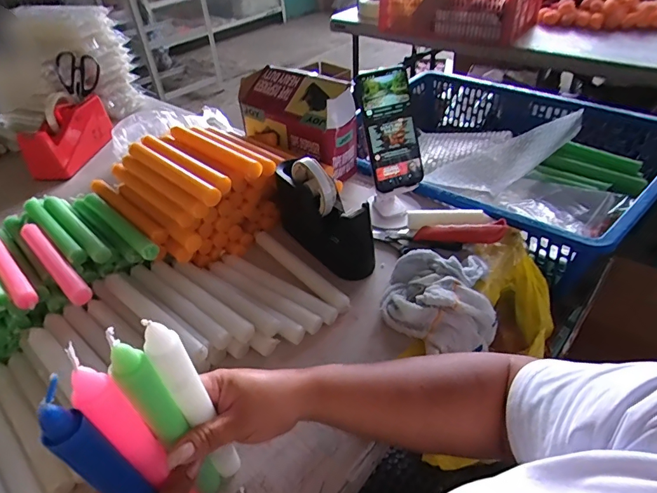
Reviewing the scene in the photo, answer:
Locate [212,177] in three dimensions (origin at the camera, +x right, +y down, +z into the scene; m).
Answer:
(-0.147, -0.088, 0.539)

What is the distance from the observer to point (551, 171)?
0.812 metres

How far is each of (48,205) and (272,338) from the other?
0.418m

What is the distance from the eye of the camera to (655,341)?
0.876 m

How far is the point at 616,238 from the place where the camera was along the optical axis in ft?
1.791

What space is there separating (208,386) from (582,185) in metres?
0.731

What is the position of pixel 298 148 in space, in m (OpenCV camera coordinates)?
(-0.052, -0.173, 0.754)

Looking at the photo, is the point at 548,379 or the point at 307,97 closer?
the point at 548,379

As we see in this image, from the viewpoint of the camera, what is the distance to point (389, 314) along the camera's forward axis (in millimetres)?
506

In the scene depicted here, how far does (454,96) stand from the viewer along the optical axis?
1.031 meters

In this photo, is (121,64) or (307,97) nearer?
(307,97)

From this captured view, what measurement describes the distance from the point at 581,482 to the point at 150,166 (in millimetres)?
588

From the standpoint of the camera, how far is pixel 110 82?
102.3cm

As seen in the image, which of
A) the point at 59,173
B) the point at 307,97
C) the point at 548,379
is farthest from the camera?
the point at 59,173

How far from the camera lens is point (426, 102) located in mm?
1094

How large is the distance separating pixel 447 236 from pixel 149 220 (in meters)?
0.419

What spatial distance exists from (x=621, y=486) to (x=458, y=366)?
175 millimetres

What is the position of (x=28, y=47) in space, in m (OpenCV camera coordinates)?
(-0.717, -0.475, 1.016)

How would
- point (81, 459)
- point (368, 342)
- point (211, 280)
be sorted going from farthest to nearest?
point (211, 280), point (368, 342), point (81, 459)

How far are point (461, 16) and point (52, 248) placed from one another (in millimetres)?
1288

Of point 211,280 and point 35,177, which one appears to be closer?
point 211,280

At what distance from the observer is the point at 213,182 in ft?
1.751

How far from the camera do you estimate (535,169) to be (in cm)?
82.1
